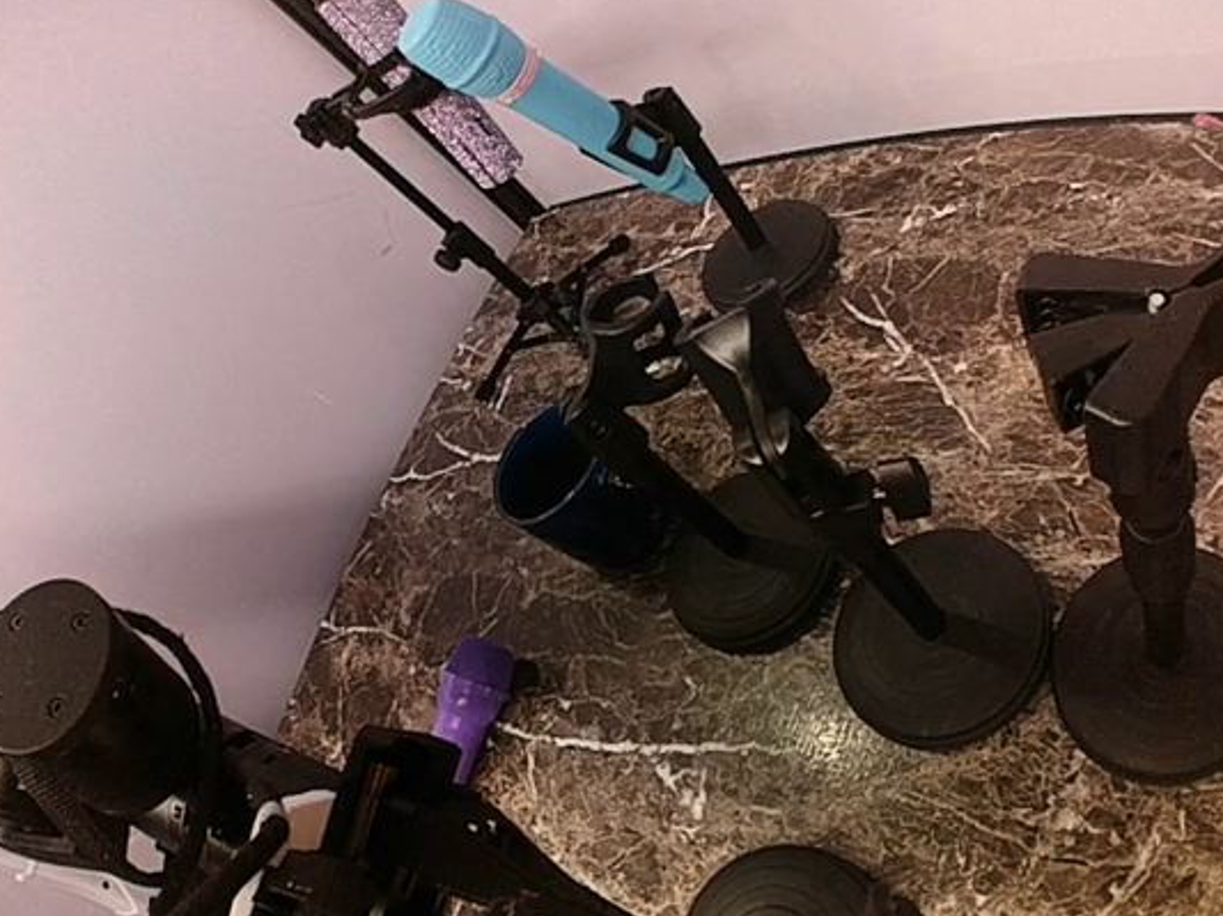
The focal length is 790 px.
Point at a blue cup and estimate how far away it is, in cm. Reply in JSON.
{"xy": [547, 464], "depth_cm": 51.3}
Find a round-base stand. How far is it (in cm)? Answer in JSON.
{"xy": [1155, 724], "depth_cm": 28.5}
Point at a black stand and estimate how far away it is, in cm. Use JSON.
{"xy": [944, 616], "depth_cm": 35.3}
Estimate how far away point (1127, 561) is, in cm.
21.6
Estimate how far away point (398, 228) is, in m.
0.775
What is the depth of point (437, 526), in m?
0.669
